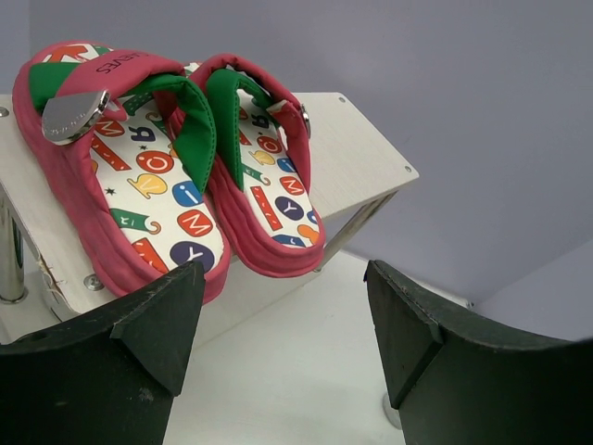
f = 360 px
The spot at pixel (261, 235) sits 257 mm from the camera.
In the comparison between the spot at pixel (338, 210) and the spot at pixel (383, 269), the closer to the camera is the spot at pixel (383, 269).
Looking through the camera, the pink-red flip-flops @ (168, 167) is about 254 mm away.
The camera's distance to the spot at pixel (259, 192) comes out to 282 mm.
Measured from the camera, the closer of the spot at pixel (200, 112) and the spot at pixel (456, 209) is the spot at pixel (200, 112).
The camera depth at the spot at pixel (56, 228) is 224 mm.
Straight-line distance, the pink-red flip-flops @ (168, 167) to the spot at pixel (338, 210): 190 mm.
